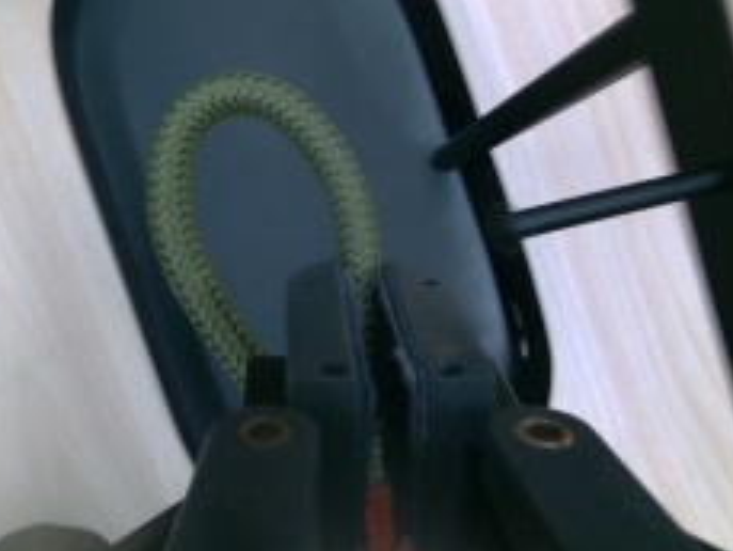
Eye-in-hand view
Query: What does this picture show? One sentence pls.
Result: A gripper pinching a looped green braided rope over a dark blue surface with rounded corners.
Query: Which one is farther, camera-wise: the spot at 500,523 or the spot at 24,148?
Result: the spot at 24,148
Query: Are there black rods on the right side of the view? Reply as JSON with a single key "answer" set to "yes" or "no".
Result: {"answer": "yes"}
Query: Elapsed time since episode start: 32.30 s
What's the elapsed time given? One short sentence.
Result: The elapsed time is 32.30 s.
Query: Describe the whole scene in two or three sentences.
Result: A dark two-jaw gripper at the bottom of the frame is closed on a green braided rope that curves into a loop. Behind the rope is a dark blue surface with rounded corners and a black edge, with black rods to its right. Pale, wood-look flooring shows around it.
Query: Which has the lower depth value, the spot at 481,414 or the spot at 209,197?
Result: the spot at 481,414
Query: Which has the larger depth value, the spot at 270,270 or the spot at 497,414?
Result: the spot at 270,270
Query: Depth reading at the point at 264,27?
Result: ~0.297 metres
